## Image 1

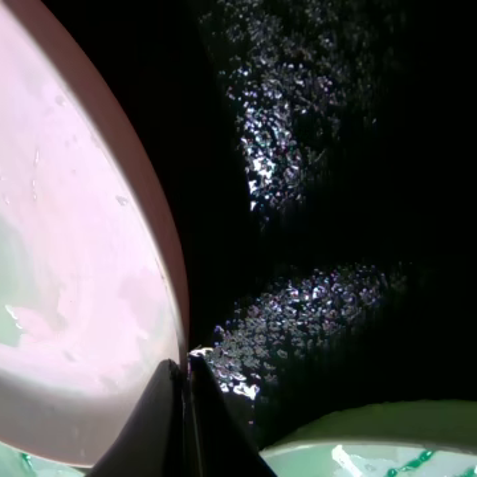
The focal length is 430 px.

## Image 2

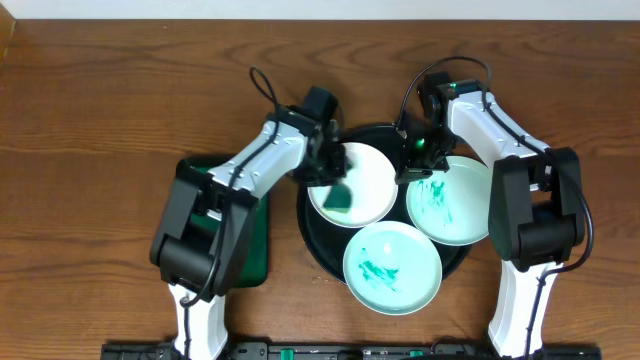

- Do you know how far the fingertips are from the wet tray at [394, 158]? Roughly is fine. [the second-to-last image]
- 7 cm
